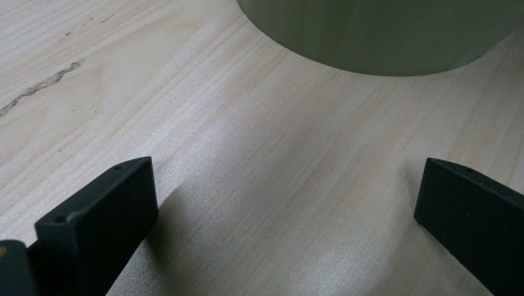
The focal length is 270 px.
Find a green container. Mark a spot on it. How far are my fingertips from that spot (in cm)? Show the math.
Where the fingertips would meet: at (284, 165), depth ≈ 11.4 cm
Green container: at (384, 30), depth ≈ 10.3 cm
Ahead = object depth - fingertip depth = 10.3 - 11.4 = -1.1 cm
Right of the fingertips ≈ 3.8 cm
Down from the fingertips ≈ -5.3 cm
Straight-line distance = sqrt(ahead^2 + right^2 + down^2) = sqrt((-1.1)^2 + 3.8^2 + (-5.3)^2) = 6.6 cm
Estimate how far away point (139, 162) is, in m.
0.077
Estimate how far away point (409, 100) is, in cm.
12.0
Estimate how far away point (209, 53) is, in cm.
13.2
